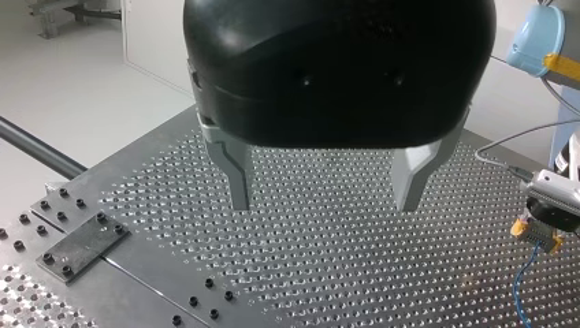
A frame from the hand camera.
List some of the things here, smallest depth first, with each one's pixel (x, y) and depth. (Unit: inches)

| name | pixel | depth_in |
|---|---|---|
| metal connecting plate | [70, 257] | 19.6 |
| metal connecting plate | [323, 241] | 24.3 |

